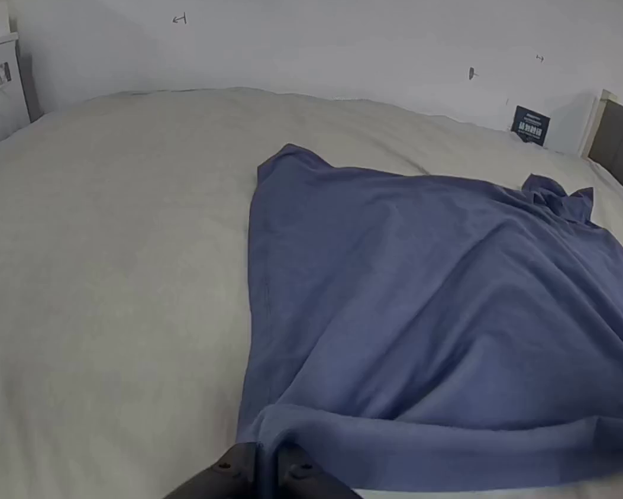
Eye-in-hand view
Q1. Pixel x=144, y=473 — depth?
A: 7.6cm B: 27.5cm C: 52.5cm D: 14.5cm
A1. D

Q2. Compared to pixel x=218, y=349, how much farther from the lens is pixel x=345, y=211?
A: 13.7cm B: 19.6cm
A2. A

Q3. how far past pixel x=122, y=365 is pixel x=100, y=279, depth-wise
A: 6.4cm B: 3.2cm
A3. A

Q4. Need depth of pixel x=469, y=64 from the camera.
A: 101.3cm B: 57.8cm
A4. A

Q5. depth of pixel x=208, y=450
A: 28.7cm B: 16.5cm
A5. B

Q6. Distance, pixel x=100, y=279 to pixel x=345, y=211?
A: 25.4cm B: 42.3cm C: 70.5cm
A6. A

